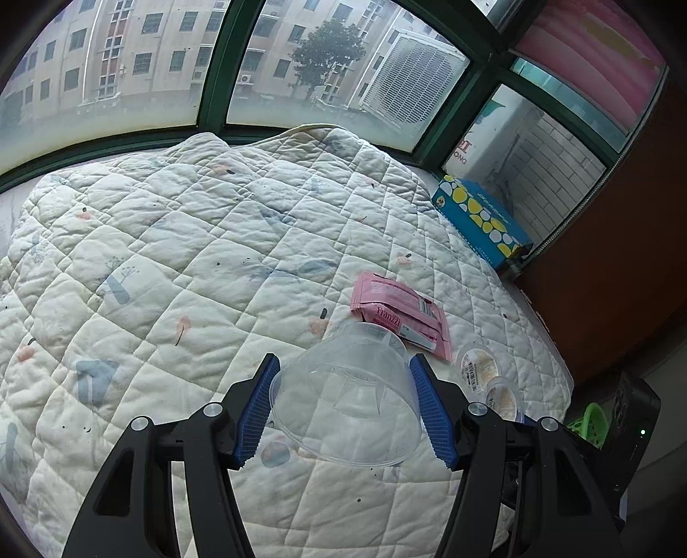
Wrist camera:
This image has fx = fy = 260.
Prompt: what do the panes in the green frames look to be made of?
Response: Glass

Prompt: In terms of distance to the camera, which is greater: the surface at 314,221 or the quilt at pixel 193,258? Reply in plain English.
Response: That would be the surface at 314,221.

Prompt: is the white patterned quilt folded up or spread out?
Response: It's spread out flat, with a few wrinkles.

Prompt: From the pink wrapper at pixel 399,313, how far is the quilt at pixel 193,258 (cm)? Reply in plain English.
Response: Estimated: 22.1 cm.

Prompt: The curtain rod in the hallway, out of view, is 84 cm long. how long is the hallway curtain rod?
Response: 84 cm

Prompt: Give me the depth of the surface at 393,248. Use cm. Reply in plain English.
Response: Around 38.2 cm.

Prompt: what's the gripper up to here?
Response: It's holding a clear plastic cup or bowl between its two fingers.

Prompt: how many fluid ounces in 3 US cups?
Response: 3 US cups is 24 US fluid ounces.

